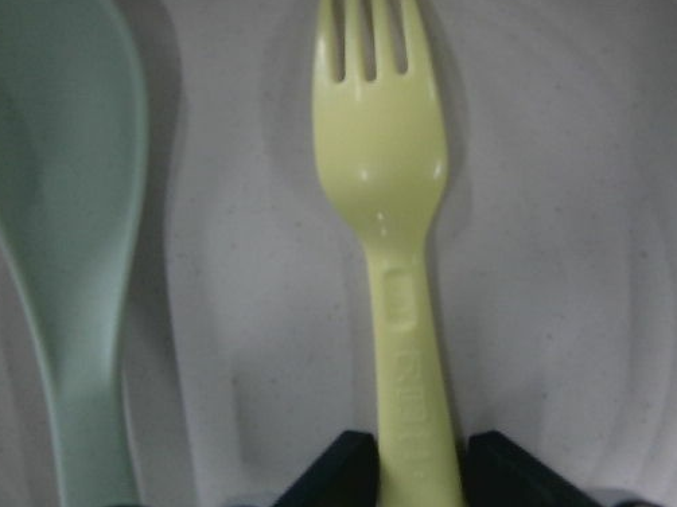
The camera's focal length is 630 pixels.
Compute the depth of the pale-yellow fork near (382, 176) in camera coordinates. Depth: 0.123 meters.
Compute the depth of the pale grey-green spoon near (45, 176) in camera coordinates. Depth: 0.137 meters.
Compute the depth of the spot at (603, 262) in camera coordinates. Depth: 0.132 meters.
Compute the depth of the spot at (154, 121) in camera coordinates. Depth: 0.134 meters.
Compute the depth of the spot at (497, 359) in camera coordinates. Depth: 0.140 meters.
